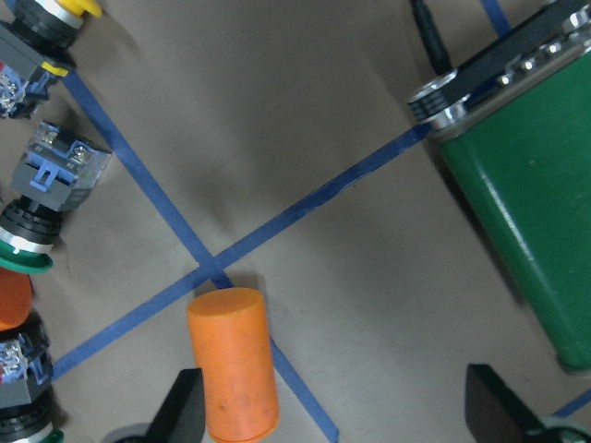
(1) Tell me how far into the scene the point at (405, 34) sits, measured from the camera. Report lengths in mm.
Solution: 260 millimetres
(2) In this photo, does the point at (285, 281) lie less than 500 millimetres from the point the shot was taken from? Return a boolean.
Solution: true
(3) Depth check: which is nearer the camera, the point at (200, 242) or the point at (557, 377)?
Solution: the point at (200, 242)
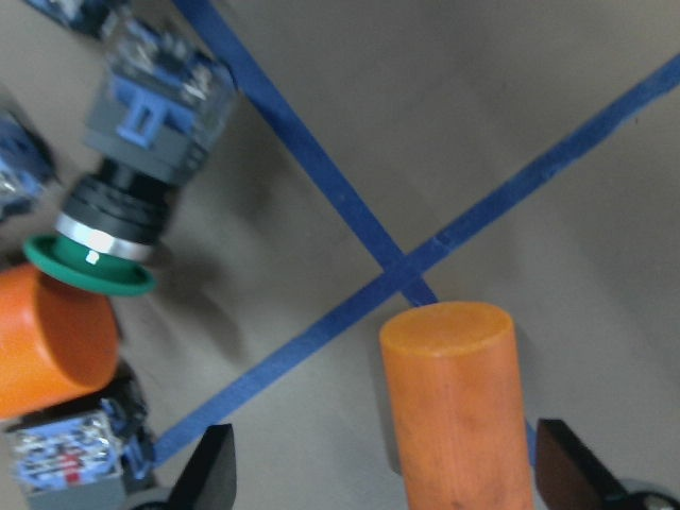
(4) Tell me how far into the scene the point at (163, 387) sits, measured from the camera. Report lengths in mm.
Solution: 190 millimetres
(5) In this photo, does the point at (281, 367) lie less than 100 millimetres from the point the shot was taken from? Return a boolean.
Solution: false
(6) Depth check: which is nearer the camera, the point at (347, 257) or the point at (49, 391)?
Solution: the point at (49, 391)
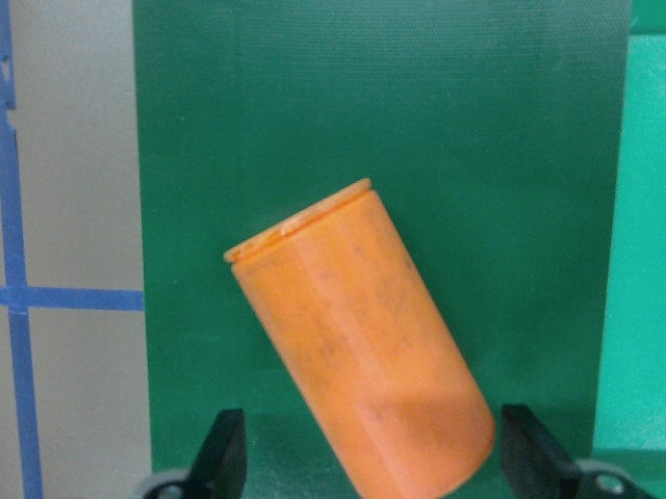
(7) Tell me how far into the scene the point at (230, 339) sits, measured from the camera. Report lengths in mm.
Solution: 159 millimetres
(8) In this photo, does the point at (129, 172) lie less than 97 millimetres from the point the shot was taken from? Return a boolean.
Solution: false
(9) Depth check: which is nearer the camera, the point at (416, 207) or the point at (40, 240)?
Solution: the point at (416, 207)
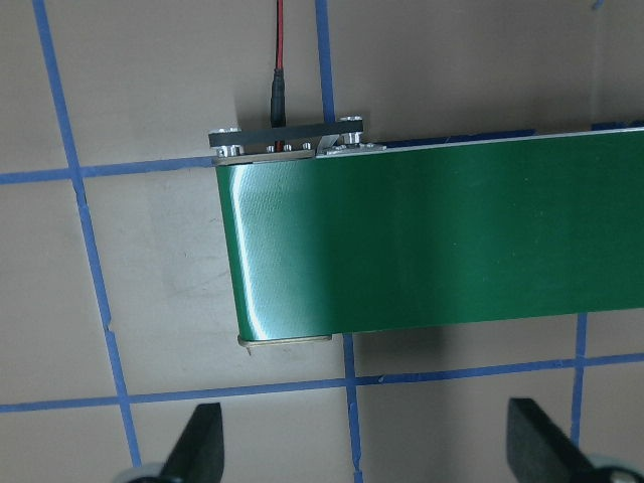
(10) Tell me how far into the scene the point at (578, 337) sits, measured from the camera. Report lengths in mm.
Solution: 481 millimetres
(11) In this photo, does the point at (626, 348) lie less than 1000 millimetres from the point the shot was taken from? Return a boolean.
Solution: true
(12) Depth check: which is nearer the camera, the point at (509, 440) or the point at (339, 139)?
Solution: the point at (509, 440)
